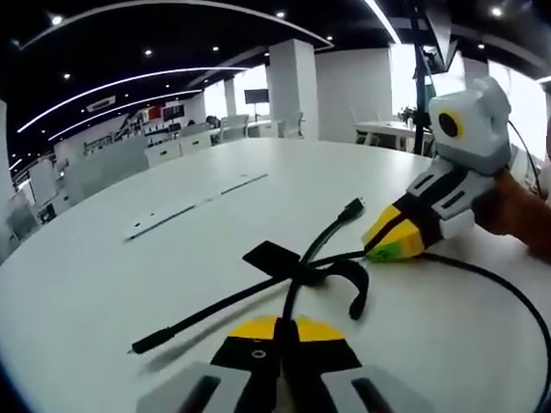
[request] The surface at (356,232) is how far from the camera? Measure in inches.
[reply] 8.2 in
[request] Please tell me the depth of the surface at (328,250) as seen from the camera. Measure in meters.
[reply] 0.188 m
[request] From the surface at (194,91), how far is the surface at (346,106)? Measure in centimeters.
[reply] 543.3 cm
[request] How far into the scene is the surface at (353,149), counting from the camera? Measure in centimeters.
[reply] 60.9 cm
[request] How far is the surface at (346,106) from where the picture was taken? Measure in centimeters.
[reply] 447.9 cm
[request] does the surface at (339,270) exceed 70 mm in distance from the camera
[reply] Yep
